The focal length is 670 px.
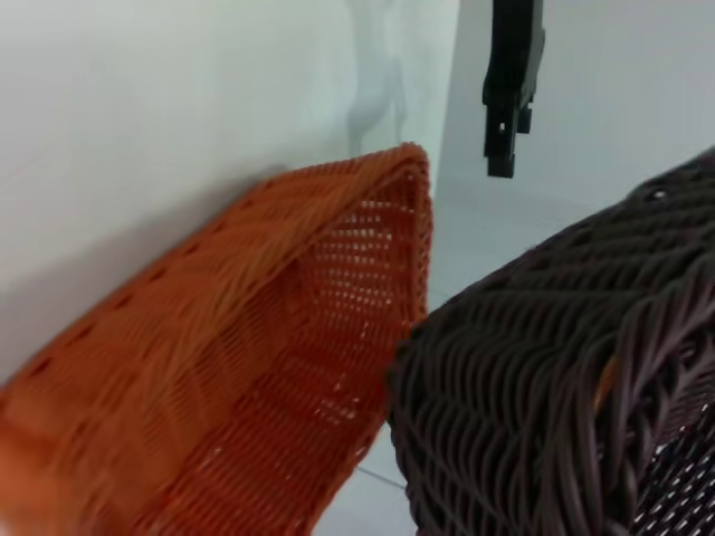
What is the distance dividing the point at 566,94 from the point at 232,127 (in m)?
0.724

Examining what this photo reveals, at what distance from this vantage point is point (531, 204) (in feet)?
3.505

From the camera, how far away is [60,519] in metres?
0.208

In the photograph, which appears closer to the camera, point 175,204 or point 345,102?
point 175,204

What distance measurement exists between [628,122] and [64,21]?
0.855m

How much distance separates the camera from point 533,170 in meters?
1.047

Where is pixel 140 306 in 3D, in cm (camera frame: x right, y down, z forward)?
(-9.8, 1.6, 29.7)

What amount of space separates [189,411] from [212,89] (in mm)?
179

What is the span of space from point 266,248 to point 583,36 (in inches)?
30.80

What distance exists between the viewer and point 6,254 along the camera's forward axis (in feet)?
0.882

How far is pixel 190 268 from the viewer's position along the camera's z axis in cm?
31.6

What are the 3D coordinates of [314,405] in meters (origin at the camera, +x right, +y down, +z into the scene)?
(-0.034, 0.092, 0.455)

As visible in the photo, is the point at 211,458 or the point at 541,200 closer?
the point at 211,458

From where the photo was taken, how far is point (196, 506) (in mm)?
389

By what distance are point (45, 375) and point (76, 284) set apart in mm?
47

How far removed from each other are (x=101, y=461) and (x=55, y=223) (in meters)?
0.115

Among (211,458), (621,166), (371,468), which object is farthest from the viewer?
(621,166)

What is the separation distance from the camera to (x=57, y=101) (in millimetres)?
270

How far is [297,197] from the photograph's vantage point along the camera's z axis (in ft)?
1.154

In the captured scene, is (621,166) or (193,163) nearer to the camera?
(193,163)

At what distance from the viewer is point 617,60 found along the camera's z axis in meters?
0.925

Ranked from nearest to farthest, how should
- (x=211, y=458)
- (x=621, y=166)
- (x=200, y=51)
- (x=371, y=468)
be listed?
1. (x=200, y=51)
2. (x=211, y=458)
3. (x=371, y=468)
4. (x=621, y=166)

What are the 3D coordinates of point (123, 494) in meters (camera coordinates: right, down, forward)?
(-0.125, 0.116, 0.352)
